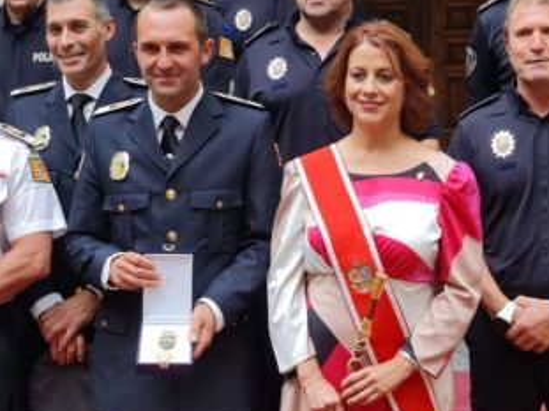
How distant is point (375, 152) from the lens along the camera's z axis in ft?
9.13

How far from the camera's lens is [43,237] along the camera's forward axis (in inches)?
119

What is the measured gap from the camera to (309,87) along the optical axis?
3.48 metres

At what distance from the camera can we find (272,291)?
9.12 ft

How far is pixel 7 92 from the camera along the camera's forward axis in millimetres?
4078

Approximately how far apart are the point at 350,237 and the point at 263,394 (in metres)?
0.89

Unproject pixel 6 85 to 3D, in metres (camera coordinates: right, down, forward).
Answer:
(-0.88, -0.40, 4.07)

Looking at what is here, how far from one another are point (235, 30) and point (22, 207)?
1.31 m

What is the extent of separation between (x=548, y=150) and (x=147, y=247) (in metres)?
0.99

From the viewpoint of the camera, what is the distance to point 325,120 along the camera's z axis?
137 inches

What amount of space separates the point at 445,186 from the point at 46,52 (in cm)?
181

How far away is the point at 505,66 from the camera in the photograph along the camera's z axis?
343 cm

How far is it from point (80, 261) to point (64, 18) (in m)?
0.88

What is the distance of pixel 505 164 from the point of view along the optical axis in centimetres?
295

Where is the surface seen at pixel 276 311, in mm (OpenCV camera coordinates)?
(5, 239, 2762)

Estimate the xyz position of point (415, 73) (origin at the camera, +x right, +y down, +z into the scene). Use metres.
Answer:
(0.32, -0.30, 2.76)

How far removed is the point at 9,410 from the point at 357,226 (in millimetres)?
1082

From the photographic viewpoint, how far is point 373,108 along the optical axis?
2.71m
